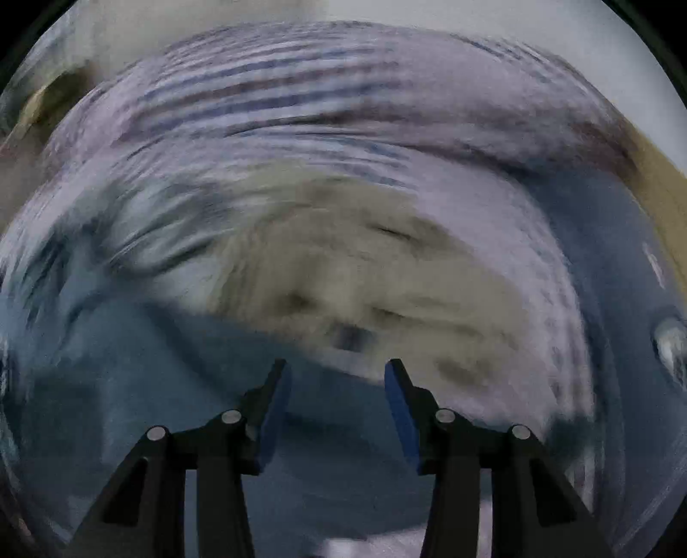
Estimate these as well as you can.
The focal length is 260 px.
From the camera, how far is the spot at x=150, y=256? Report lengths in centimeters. approx. 22.3cm
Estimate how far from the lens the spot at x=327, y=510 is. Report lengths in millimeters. approx. 156mm
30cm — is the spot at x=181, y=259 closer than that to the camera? yes
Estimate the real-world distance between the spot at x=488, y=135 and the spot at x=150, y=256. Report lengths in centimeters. approx. 55.6cm
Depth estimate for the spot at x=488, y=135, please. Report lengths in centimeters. approx. 36.3cm
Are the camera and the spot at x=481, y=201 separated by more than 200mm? yes
